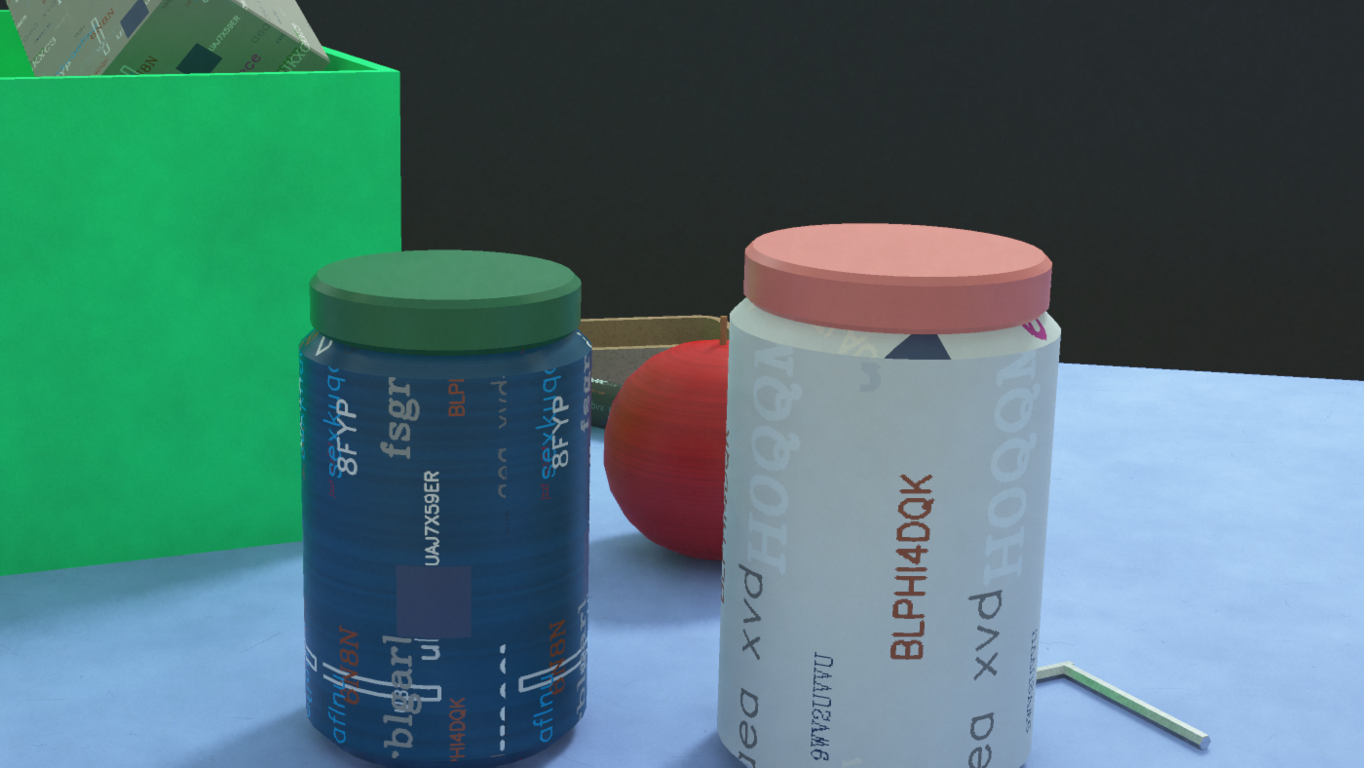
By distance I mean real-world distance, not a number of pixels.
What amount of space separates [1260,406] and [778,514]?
510 millimetres

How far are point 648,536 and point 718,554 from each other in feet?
0.089

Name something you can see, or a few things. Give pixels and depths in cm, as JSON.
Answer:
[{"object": "jar", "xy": [886, 498], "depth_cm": 53.0}]

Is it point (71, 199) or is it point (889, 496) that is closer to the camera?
point (889, 496)

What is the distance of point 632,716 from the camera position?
0.613 m

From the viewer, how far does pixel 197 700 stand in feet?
2.023

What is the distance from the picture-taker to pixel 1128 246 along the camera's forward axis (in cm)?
121.1

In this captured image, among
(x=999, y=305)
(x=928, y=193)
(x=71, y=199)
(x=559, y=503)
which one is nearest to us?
(x=999, y=305)

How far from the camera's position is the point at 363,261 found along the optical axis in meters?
0.587

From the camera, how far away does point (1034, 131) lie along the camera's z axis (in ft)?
3.949

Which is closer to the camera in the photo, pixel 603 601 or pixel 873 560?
pixel 873 560

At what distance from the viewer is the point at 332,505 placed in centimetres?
55.9

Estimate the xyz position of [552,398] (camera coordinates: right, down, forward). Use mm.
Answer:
(-34, 4, 556)

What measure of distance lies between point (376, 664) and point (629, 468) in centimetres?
18.3

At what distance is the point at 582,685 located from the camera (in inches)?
23.37

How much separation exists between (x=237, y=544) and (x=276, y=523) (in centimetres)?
1.6

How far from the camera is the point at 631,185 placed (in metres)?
1.248

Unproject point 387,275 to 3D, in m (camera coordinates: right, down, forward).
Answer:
(-0.081, -0.030, 0.569)
